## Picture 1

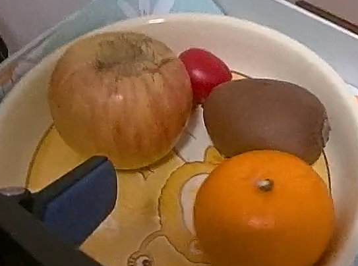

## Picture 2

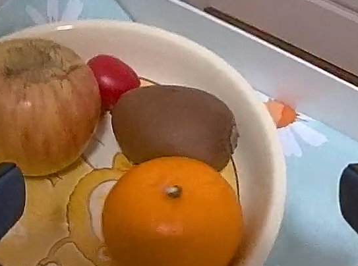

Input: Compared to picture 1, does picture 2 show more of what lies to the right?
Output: Yes.
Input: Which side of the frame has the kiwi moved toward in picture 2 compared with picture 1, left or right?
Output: Left.
